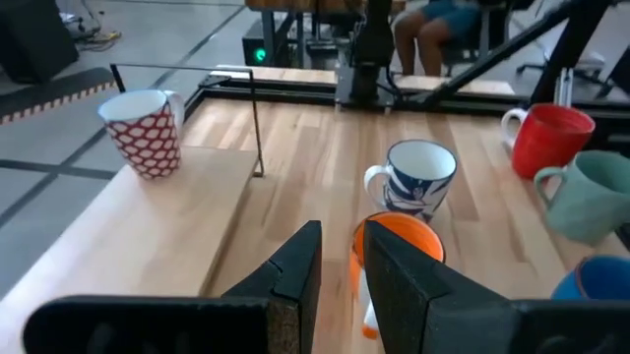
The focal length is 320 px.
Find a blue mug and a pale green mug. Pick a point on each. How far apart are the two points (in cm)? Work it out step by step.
Blue mug: at (418, 168), depth ~ 41.5 cm
Pale green mug: at (589, 202), depth ~ 39.1 cm
Difference across the image ~ 20.9 cm
Depth difference = 41.5 - 39.1 = 2.4 cm
Distance = sqrt(difference across the image**2 + depth difference**2) = sqrt(20.9**2 + 2.4**2) = 21.0 cm
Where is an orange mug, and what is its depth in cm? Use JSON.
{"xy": [411, 229], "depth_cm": 32.9}
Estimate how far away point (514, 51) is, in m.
0.591
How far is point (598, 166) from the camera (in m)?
0.427
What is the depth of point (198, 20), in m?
3.891
